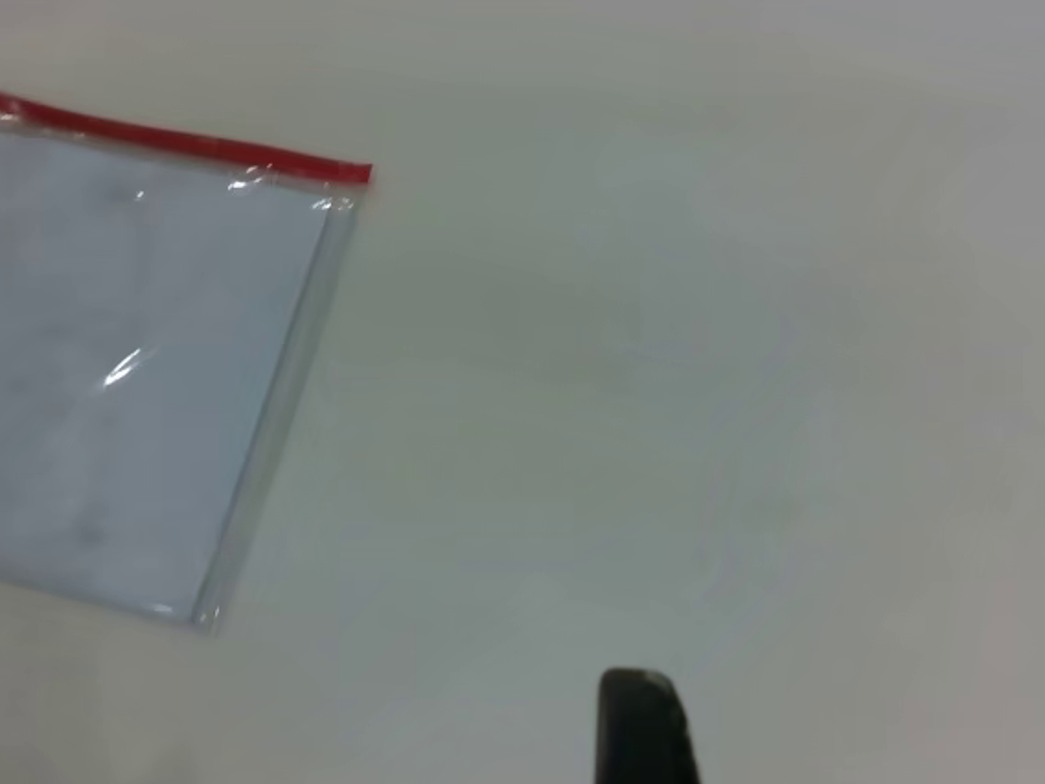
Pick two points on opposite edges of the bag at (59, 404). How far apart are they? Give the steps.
Physical size ≈ 24.7 cm
Edge pixels: (22, 584), (119, 122)
Size in pixels = √((119 - 22)² + (584 - 122)²) = 472 px
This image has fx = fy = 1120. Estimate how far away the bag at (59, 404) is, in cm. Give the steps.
Depth = focal length × physical size / size in pixels = 1120 × 24.7 / 472 = 58.6 cm
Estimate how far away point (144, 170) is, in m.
0.582
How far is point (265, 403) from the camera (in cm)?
53.0
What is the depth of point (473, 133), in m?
0.571
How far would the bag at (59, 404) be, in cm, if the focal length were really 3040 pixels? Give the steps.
Depth = focal length × physical size / size in pixels = 3040 × 24.7 / 472 = 159.1 cm
